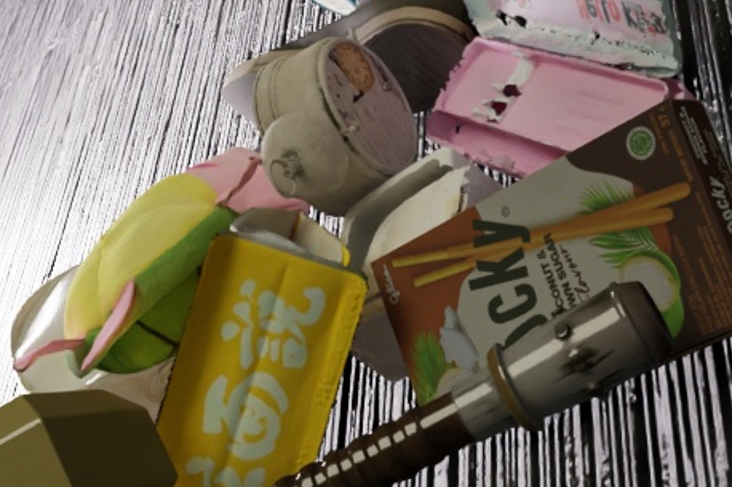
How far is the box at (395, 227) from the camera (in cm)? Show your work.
Opposite edges: (456, 152), (353, 354)
Actual span: about 12.6 cm
Span in the image = sqrt((456 - 353)^2 + (354 - 152)^2) = 227 px
Focal length: about 1470 px
Depth = focal length * actual span / span in the image = 1470 * 12.6 / 227 = 81.6 cm
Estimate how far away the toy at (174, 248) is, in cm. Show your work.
Opposite edges: (260, 156), (70, 364)
Actual span: about 17.0 cm
Span in the image = sqrt((260 - 70)^2 + (364 - 156)^2) = 282 px
Depth = focal length * actual span / span in the image = 1470 * 17.0 / 282 = 88.6 cm
